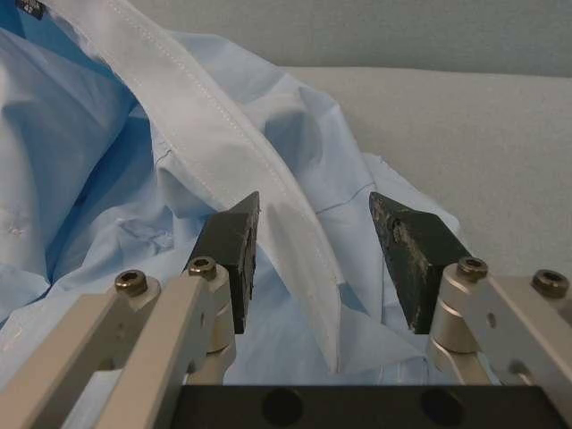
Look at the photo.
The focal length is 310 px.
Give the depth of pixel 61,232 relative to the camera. 16.9 cm
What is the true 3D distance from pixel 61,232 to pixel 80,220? 1.2 cm
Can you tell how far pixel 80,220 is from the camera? 17.8 cm
